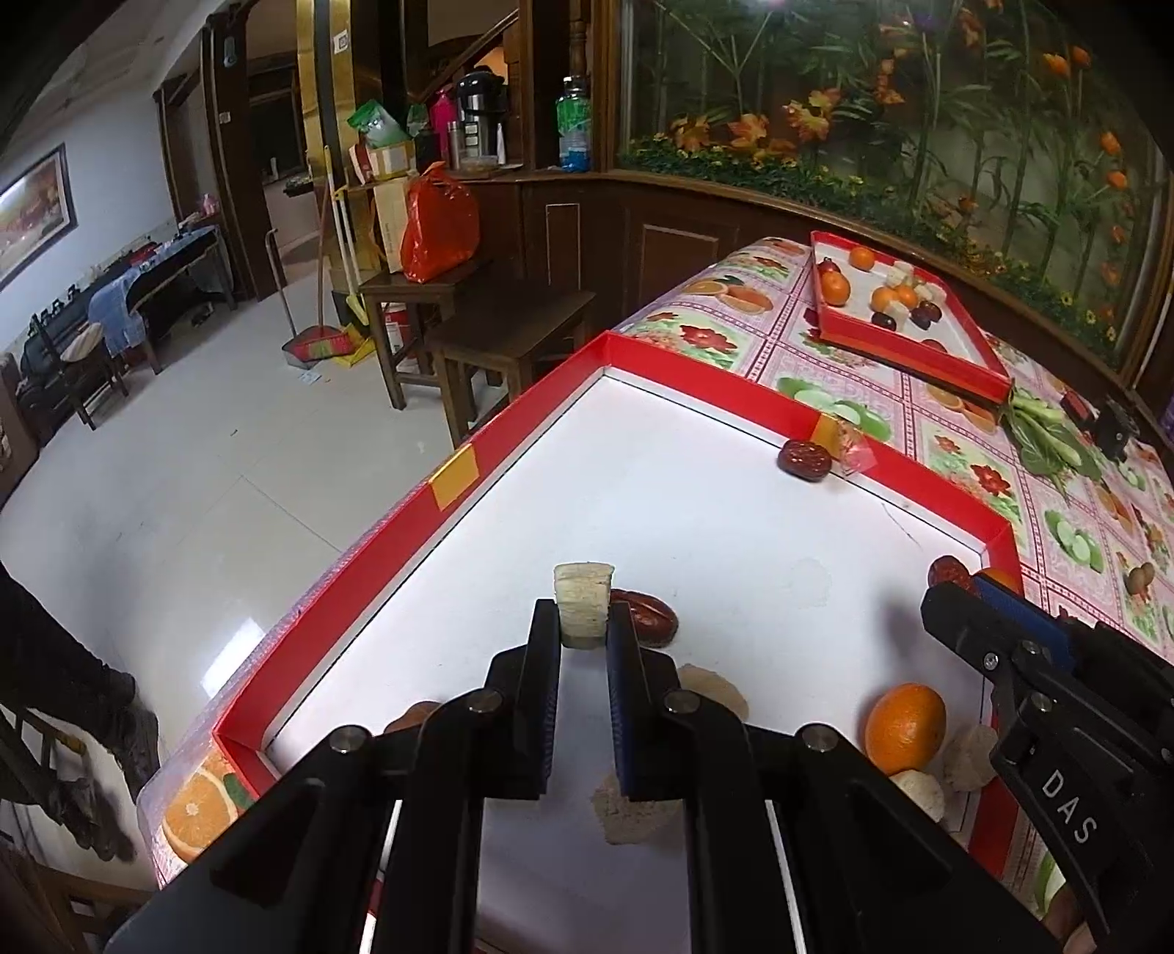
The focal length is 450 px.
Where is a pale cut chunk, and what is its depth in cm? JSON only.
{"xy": [584, 602], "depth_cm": 11.7}
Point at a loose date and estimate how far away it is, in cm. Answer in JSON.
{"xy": [646, 615], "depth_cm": 14.5}
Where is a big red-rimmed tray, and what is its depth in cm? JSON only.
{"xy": [514, 434], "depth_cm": 19.9}
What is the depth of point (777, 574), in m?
0.174
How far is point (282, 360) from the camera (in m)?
1.819
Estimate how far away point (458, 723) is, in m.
0.071
